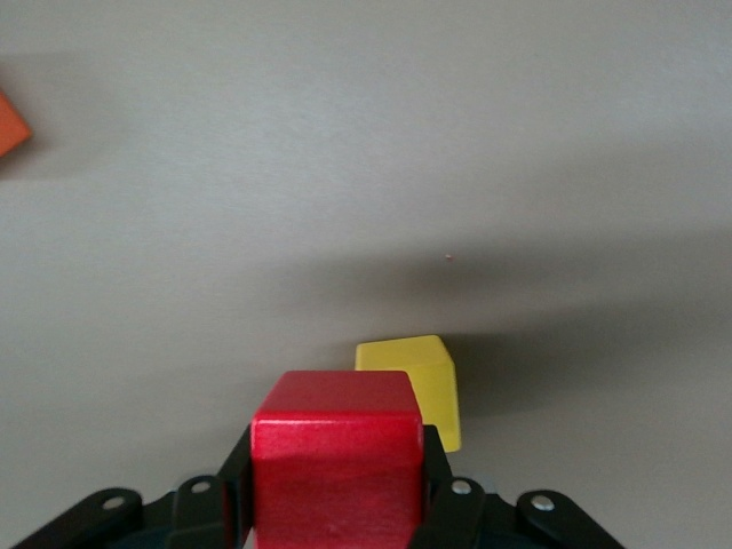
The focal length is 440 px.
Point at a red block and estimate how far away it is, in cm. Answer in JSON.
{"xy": [336, 435], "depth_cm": 12.6}
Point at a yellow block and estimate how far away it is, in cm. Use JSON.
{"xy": [423, 357], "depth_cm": 23.4}
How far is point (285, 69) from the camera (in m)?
0.24
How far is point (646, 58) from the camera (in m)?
0.24
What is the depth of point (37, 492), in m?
0.28
